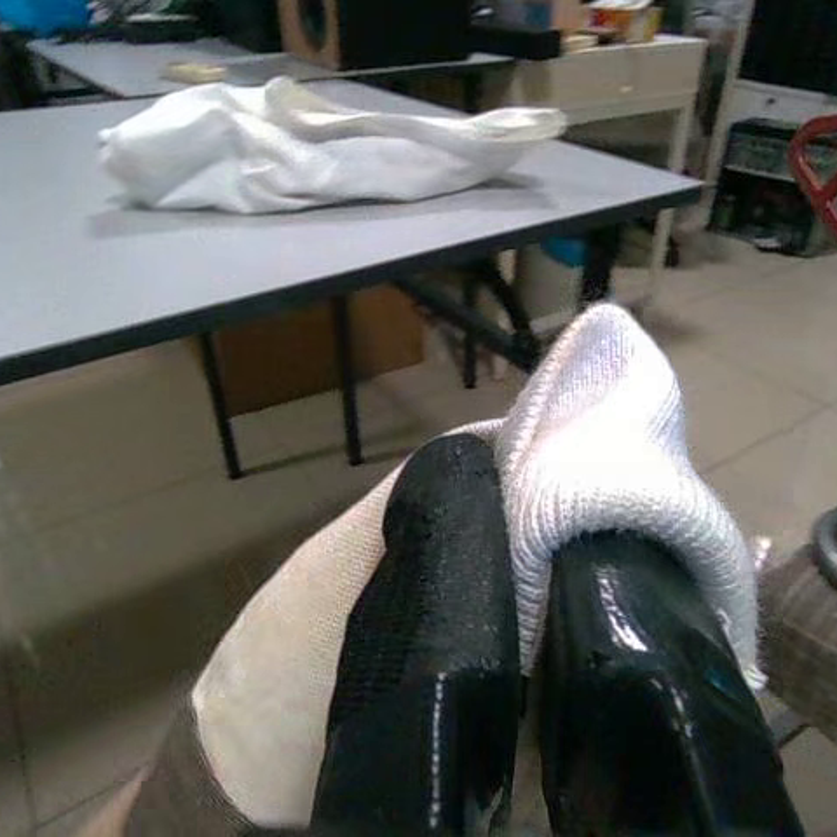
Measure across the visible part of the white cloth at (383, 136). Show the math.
True size ≈ 37.2 cm
Edges: (102, 159), (564, 122)
Apparent size = √((564 - 102)² + (159 - 122)²) = 463 px
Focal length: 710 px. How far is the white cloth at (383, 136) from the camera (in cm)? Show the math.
Depth = focal length × true size / apparent size = 710 × 37.2 / 463 = 57.0 cm
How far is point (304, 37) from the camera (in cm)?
115.8
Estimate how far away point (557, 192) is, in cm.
63.0
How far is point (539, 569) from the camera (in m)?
0.07
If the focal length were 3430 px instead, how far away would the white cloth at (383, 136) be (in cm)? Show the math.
Depth = focal length × true size / apparent size = 3430 × 37.2 / 463 = 275.6 cm
